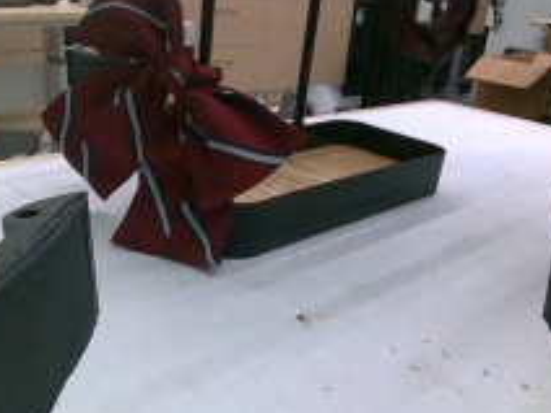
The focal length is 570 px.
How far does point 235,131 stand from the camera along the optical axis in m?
0.254

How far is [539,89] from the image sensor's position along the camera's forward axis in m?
2.179

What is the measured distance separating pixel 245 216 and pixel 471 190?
0.684 ft

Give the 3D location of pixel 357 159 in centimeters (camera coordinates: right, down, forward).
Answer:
(6.1, -3.5, 42.5)

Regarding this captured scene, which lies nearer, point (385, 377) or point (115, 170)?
point (385, 377)

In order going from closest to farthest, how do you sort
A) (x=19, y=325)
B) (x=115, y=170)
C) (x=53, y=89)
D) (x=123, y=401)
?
(x=19, y=325) < (x=123, y=401) < (x=115, y=170) < (x=53, y=89)

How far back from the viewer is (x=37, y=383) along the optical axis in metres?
0.078

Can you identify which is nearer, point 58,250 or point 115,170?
point 58,250

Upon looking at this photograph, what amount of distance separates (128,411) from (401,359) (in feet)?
0.338

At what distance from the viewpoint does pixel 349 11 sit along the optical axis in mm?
3498

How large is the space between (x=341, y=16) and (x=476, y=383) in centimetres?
351.6

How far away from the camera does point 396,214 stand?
0.355 metres

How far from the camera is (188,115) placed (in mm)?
265

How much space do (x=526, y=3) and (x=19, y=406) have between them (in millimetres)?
4577

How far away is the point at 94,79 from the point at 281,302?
15.2cm

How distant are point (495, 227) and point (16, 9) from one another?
4.593 feet

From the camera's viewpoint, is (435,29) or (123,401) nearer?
(123,401)

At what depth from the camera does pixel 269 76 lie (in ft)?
10.977

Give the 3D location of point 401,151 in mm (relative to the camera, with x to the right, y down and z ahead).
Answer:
(94, -41, 422)

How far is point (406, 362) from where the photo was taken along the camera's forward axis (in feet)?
0.717

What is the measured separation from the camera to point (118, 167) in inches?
12.02

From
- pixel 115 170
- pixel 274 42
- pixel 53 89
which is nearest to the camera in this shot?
pixel 115 170

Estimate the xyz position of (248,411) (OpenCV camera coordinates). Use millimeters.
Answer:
(-9, 68, 187)
